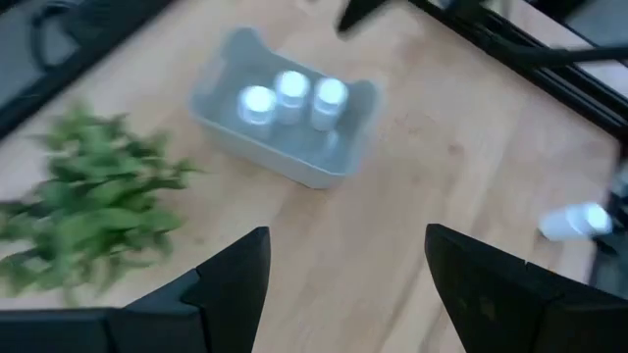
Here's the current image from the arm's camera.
[request] Turning the camera which way, left or right, would succeed in moving the plant near (93, 200) toward the centre of the frame?
[reply] left
[request] If the plant near (93, 200) were shoved to the left across the picture, would it head toward the edge or the middle?
[reply] the edge
